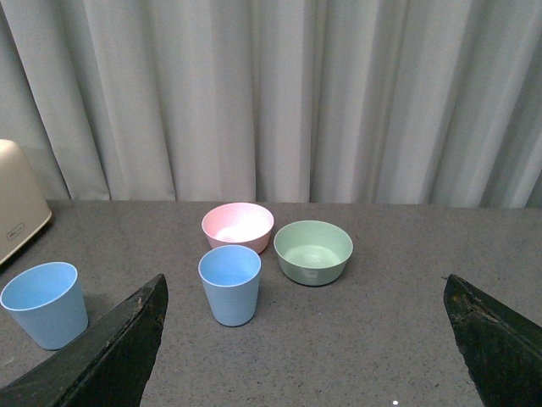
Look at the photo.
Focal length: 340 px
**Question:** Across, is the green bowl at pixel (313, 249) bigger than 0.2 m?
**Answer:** No

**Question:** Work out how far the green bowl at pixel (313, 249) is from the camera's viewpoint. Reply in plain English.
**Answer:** It's 0.562 m away.

